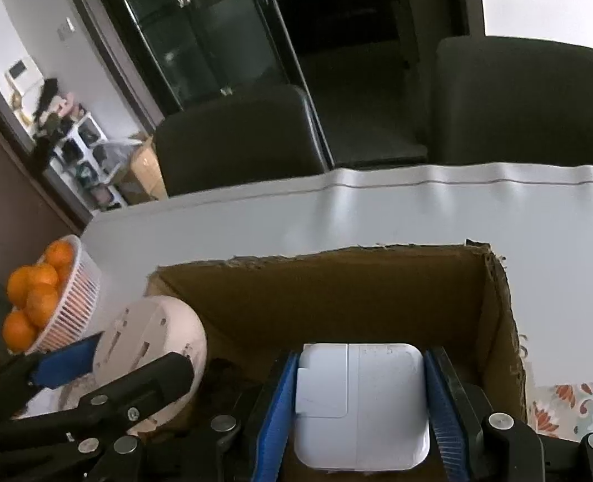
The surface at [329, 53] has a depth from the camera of 107.0 in.
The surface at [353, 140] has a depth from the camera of 68.8 in.
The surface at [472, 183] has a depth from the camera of 15.2 in.
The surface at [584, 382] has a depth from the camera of 7.7 in.
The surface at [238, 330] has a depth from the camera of 11.8 in.
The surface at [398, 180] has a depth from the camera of 17.0 in.
